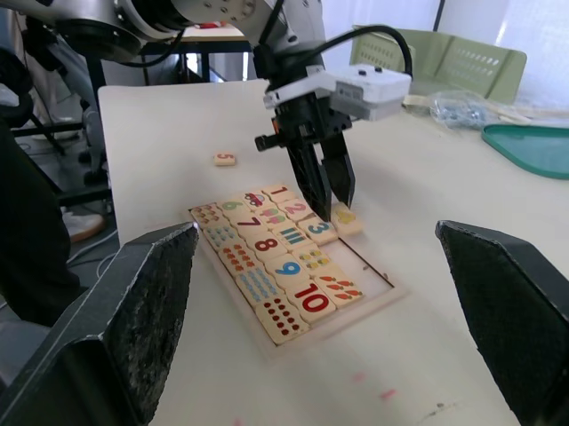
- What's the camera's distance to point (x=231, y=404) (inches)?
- Roughly 8.0 in
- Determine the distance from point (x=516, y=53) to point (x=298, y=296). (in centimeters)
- Roughly 72.0 cm
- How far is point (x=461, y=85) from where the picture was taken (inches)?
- Roughly 31.6 in
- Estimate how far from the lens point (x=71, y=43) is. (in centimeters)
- Roughly 30.3 cm
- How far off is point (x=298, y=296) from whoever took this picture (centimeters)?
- Roughly 26.8 cm
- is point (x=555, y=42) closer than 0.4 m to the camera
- Nope
